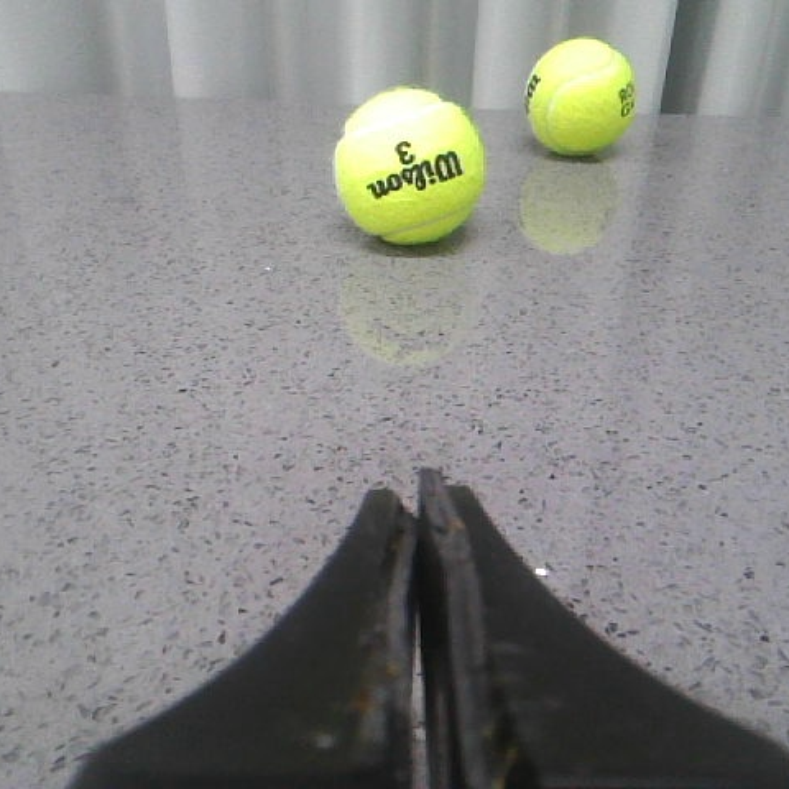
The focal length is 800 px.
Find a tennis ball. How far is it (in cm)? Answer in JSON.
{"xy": [410, 155], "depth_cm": 34.2}
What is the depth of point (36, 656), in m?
0.172
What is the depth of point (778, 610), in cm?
18.6
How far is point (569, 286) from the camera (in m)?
0.341
